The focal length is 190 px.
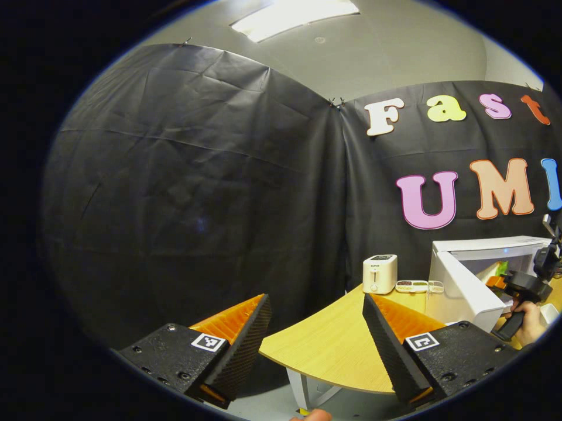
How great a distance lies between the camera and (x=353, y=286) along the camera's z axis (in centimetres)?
94.3

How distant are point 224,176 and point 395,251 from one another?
0.87m

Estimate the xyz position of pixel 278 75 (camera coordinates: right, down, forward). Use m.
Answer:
(-0.061, -0.853, 0.794)

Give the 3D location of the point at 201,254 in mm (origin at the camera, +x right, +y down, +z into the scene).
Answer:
(-235, 141, 498)

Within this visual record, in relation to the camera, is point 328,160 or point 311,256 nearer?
point 311,256

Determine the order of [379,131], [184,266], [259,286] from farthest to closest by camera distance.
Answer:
[379,131] > [259,286] > [184,266]

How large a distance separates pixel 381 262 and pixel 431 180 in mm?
521

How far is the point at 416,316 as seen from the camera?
7.4cm

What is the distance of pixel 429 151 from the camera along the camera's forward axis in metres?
0.68

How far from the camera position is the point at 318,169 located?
88.4 centimetres

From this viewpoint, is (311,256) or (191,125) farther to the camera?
(311,256)

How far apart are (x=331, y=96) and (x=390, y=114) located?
62.2cm

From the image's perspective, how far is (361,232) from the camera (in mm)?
952

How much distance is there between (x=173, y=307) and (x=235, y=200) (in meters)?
0.43

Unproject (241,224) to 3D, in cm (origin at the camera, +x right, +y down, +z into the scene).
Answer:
(-12.9, 5.2, 59.6)

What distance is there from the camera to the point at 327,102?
43.23 inches

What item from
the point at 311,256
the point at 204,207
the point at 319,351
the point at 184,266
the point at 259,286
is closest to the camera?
the point at 319,351

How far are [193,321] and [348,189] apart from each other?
1.05 metres

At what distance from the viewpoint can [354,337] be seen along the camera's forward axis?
338 millimetres

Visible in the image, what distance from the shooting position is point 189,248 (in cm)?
47.6

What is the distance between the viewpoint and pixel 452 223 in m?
0.57

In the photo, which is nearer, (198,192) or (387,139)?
(198,192)

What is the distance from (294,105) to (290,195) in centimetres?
56.2
